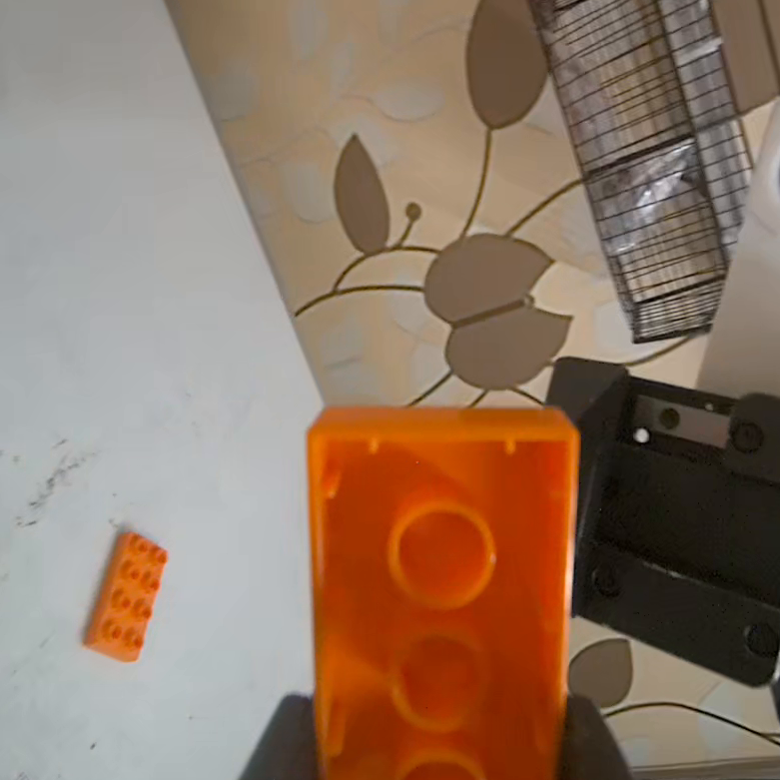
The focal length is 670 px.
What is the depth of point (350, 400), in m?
0.739
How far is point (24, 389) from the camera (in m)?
0.375
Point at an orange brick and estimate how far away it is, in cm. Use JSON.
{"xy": [437, 489], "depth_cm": 8.1}
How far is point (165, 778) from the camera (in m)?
0.393
